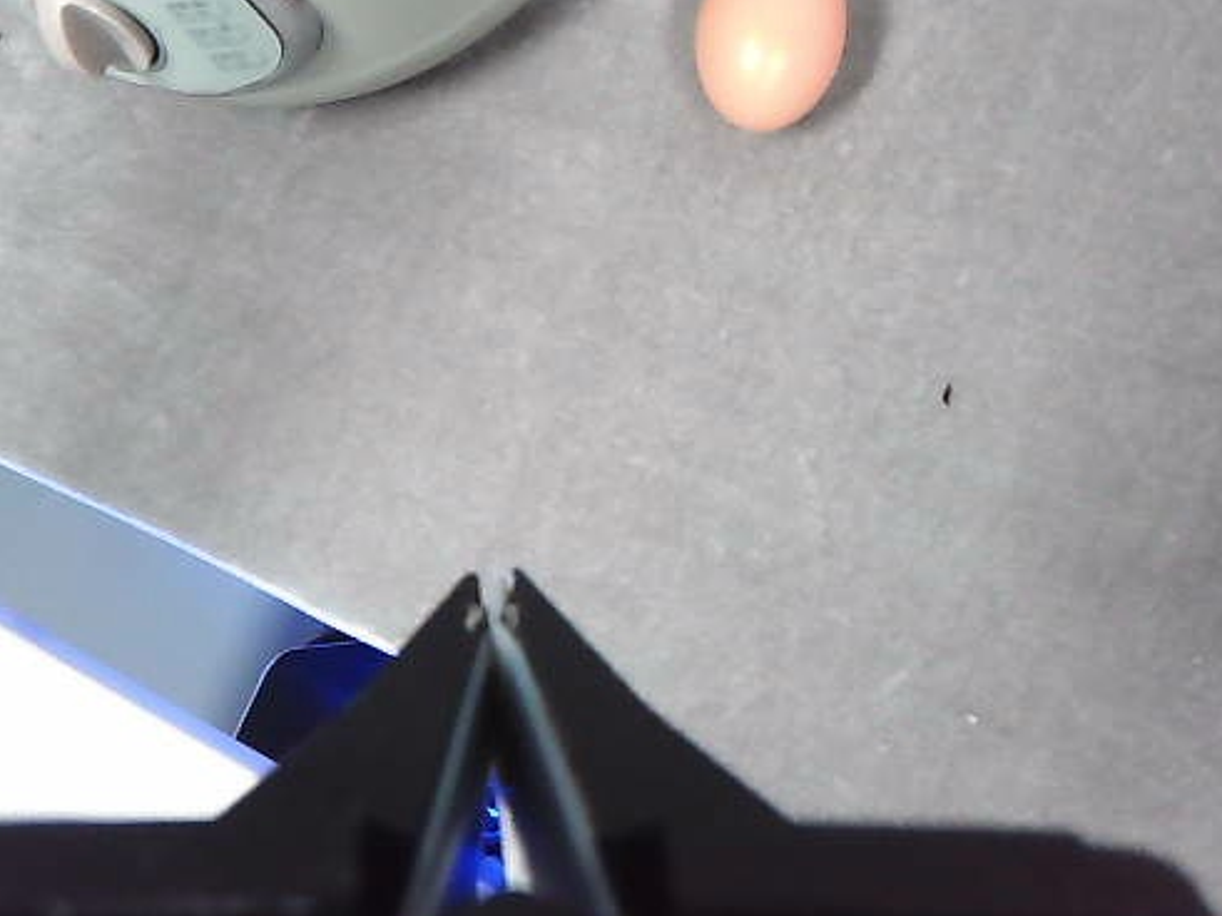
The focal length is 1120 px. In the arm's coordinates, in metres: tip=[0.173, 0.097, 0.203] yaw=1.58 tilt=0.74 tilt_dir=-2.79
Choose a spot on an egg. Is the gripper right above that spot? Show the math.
Egg: at (770, 21)
Going straight down, the gripper lands at: (695, 695)
Gap right in the image ≈ 0.036 m
Gap up in the image ≈ 0.182 m
Image right, in the arm's axes = (cos(yaw), sin(yaw)) = (cos(1.58), sin(1.58)) = (-0.009, 1.000)
Image up, in the arm's axes = (-sin(yaw), cos(yaw)) = (-1.000, -0.009)
Move = gap right × image right + gap up × image up = 0.036 × (-0.009, 1.000) + 0.182 × (-1.000, -0.009) = (-0.182, 0.034) m
Target = tip + move = (0.173, 0.097) + (-0.182, 0.034) = (-0.009, 0.131) m
Distance to move = √((-0.182)² + 0.034²) = 0.185 m
Lined up (within 0.02 m)? 0.185 ≥ 0.02, so no
